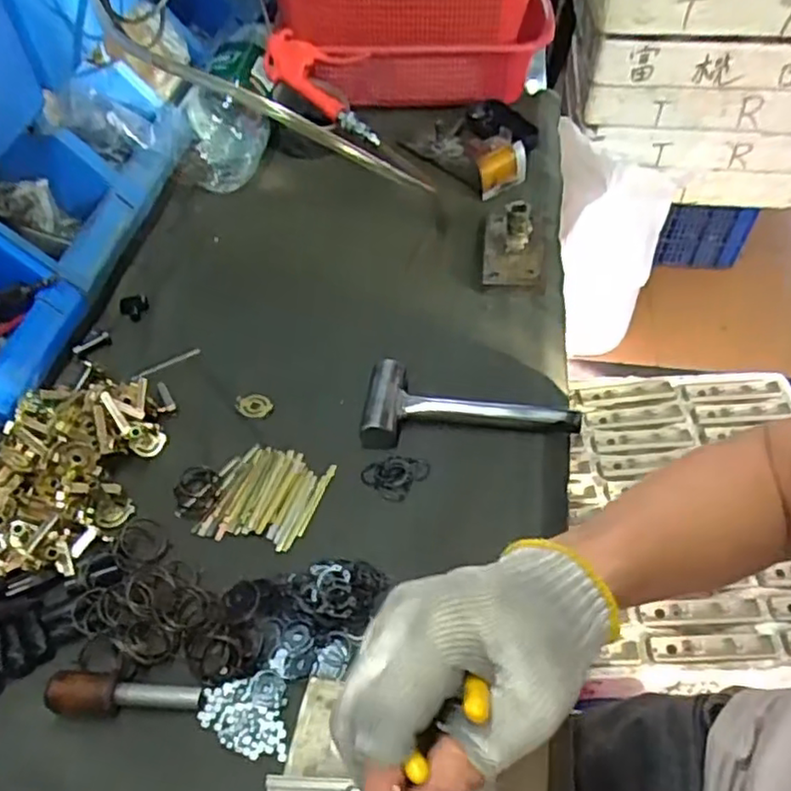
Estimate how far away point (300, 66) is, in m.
0.776
